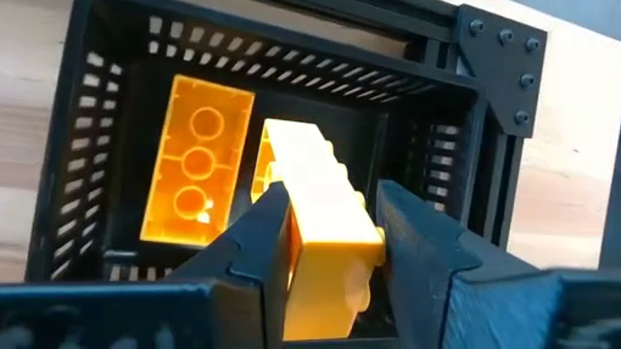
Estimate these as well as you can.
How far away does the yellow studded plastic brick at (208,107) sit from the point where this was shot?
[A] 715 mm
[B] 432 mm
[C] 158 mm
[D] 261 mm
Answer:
C
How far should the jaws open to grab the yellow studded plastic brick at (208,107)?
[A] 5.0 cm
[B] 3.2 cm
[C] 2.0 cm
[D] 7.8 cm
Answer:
B
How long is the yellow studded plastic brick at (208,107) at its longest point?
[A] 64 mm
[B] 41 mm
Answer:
A
